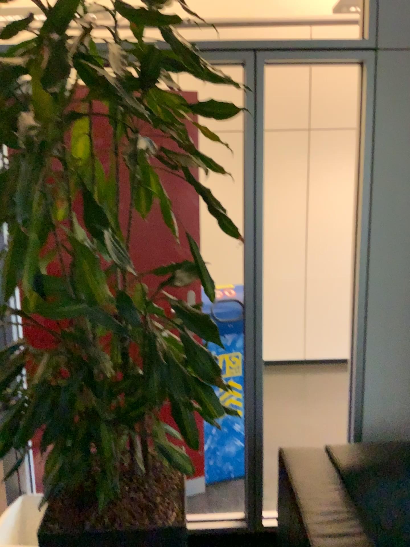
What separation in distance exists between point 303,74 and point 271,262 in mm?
1649

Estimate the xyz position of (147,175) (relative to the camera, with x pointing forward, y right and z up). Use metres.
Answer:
(1.04, -0.13, 0.21)

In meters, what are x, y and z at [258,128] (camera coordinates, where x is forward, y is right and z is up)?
(1.81, 0.21, 0.55)

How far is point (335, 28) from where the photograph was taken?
143 inches

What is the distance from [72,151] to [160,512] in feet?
3.49

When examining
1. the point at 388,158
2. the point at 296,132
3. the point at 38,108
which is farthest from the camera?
the point at 296,132

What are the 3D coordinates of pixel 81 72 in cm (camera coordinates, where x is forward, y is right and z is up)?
(96, -26, 41)

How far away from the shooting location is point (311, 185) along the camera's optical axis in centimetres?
406

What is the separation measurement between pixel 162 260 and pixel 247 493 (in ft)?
3.94

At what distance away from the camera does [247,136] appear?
6.02ft

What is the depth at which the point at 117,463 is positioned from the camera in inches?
47.7

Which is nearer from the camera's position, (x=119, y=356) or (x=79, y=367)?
(x=79, y=367)

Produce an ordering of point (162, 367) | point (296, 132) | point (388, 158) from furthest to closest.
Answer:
1. point (296, 132)
2. point (388, 158)
3. point (162, 367)

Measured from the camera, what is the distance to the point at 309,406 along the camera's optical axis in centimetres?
357

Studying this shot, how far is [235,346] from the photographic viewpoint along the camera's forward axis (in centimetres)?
257

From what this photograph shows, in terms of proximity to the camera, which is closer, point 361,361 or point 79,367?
point 79,367

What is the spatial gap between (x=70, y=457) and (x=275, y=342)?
3262mm

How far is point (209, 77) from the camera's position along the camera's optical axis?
1301mm

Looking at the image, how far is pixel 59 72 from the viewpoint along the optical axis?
38.8 inches

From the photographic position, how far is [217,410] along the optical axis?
1186 mm

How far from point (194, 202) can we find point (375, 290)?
93 cm

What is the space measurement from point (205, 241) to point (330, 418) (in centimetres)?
168

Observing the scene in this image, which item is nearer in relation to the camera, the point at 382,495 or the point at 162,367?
the point at 162,367
